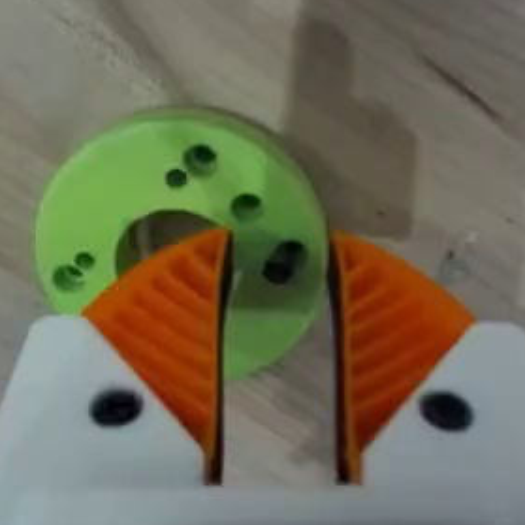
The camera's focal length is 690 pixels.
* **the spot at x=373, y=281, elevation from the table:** 3.6 inches.
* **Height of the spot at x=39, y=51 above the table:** 0.0 inches.
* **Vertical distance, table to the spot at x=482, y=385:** 4.7 inches.
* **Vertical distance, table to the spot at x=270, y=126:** 0.0 inches.
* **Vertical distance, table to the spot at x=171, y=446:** 5.3 inches.
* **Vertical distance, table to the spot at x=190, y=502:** 5.7 inches.
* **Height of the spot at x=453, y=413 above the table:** 4.9 inches.
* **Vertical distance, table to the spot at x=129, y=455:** 5.4 inches.
